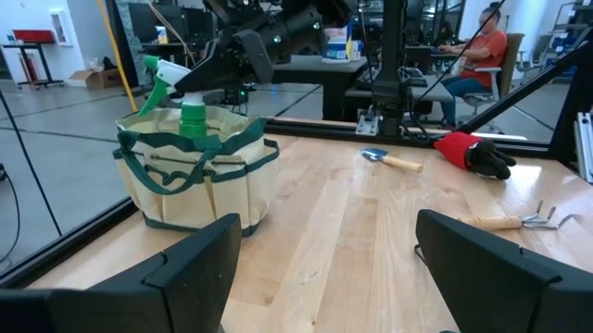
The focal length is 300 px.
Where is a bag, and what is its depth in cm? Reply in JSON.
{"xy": [196, 179], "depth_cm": 31.7}
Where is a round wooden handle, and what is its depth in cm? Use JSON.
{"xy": [510, 222], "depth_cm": 40.6}
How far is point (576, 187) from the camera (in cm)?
52.6
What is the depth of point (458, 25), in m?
3.534
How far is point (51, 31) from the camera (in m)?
4.850
